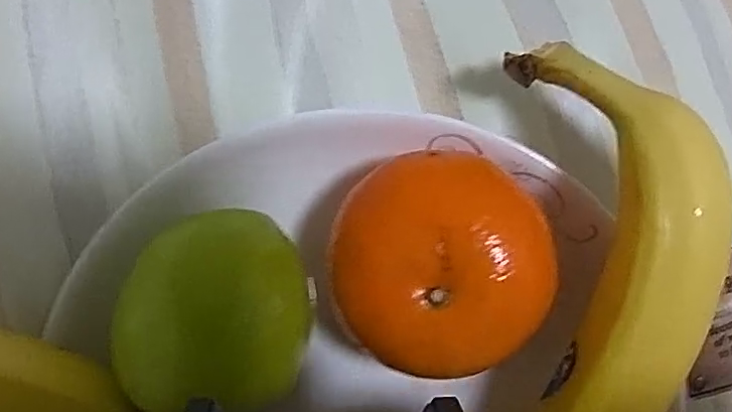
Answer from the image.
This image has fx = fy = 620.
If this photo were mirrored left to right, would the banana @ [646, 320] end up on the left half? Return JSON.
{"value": "yes"}
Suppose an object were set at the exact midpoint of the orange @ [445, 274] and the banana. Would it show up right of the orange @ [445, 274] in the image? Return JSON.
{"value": "yes"}
